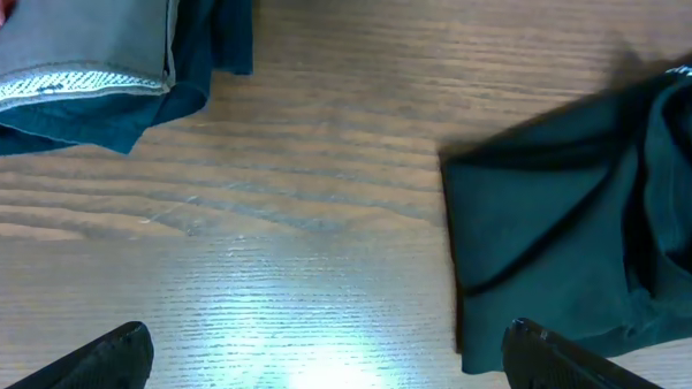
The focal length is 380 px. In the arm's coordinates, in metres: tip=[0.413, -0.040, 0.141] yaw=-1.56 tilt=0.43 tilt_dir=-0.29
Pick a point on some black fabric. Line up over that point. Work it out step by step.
Black fabric: pixel (570, 196)
Spot straight below the gripper: (295, 247)
Error right in the picture ≈ 0.192 m
Error up in the picture ≈ 0.036 m
Picture right, in the arm's axes = (cos(yaw), sin(yaw)) = (cos(-1.56), sin(-1.56)) = (0.011, -1.000)
Picture up, in the arm's axes = (-sin(yaw), cos(yaw)) = (1.000, 0.011)
Move = error right × picture right + error up × picture up = 0.192 × (0.011, -1.000) + 0.036 × (1.000, 0.011) = (0.038, -0.192) m
Goal = tip + move = (0.413, -0.040) + (0.038, -0.192) = (0.451, -0.232) m
Distance to move = √(0.038² + (-0.192)²) = 0.196 m
Lined up before moving (within 0.02 m)? 0.196 ≥ 0.02, so no
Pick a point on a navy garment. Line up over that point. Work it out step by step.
Navy garment: pixel (104, 121)
Spot straight below the gripper: (295, 247)
Error right in the picture ≈ -0.094 m
Error up in the picture ≈ 0.069 m
Picture right, in the arm's axes = (cos(yaw), sin(yaw)) = (cos(-1.56), sin(-1.56)) = (0.011, -1.000)
Picture up, in the arm's axes = (-sin(yaw), cos(yaw)) = (1.000, 0.011)
Move = error right × picture right + error up × picture up = -0.094 × (0.011, -1.000) + 0.069 × (1.000, 0.011) = (0.068, 0.095) m
Goal = tip + move = (0.413, -0.040) + (0.068, 0.095) = (0.481, 0.055) m
Distance to move = √(0.068² + 0.095²) = 0.117 m
Lined up before moving (within 0.02 m)? 0.117 ≥ 0.02, so no
